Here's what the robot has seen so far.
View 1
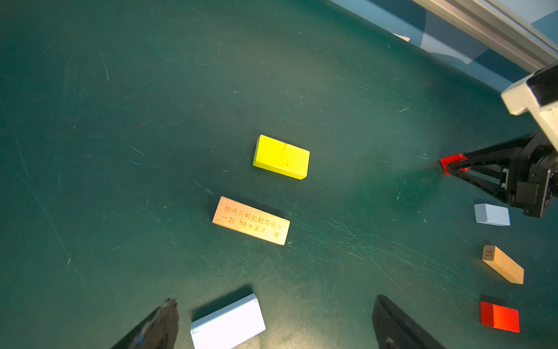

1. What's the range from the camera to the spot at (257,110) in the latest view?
8.9 inches.
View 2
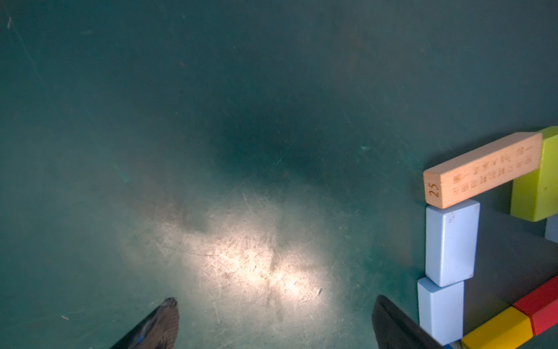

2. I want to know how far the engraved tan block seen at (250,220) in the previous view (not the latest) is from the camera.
7.4 inches.
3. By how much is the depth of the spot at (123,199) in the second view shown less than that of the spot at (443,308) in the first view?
5.8 inches.
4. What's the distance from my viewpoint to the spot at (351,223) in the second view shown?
5.5 inches.
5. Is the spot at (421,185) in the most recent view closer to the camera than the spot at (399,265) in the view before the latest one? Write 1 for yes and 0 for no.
1
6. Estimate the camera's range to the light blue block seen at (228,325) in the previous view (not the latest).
6.6 inches.
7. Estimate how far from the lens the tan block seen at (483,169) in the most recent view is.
5.1 inches.
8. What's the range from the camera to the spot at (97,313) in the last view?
5.2 inches.
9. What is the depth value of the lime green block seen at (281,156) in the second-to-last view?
8.1 inches.
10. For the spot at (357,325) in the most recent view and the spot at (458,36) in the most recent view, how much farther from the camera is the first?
2.0 inches.
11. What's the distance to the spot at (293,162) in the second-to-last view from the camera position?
8.2 inches.
